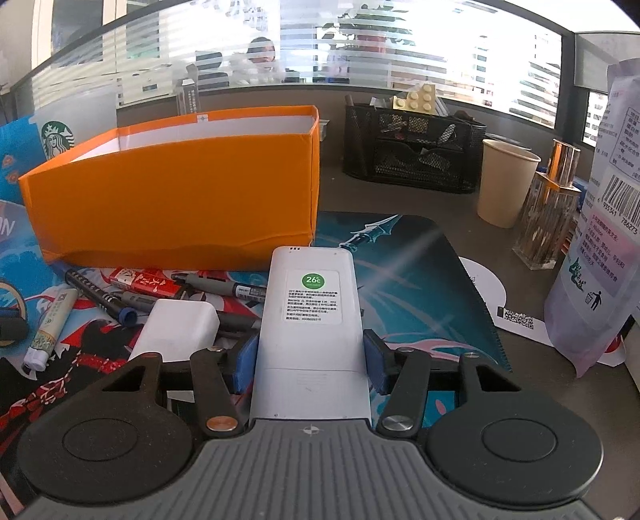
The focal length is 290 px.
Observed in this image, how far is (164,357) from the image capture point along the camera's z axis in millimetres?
132

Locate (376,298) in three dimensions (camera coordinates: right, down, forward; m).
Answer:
(0.047, 0.022, 0.203)

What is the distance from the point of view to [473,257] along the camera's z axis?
0.808 feet

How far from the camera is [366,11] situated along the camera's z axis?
345 millimetres

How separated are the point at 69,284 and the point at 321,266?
0.753ft

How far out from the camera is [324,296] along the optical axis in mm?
146

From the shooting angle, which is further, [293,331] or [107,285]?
[107,285]

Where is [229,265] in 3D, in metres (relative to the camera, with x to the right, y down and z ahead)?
(-0.060, -0.001, 0.222)

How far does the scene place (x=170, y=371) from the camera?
0.081 meters

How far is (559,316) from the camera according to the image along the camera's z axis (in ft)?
0.513

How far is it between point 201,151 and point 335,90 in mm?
353

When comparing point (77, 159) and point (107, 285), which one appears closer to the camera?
point (107, 285)

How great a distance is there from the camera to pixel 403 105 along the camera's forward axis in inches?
15.95

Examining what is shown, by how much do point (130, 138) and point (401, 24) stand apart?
450 millimetres

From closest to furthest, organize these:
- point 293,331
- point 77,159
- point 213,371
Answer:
point 213,371
point 293,331
point 77,159

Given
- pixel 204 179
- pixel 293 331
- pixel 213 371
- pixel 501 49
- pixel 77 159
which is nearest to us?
pixel 213 371

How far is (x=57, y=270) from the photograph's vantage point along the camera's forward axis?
0.215 meters

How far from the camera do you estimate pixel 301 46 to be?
1.318 feet

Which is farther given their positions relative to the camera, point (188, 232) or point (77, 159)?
point (77, 159)

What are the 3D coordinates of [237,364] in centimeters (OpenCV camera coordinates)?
(-2.4, 3.4, 9.6)

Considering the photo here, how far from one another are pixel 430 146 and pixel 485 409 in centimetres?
38.9

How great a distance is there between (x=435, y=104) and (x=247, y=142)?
14.79 inches

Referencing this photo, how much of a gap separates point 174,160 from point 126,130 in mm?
258
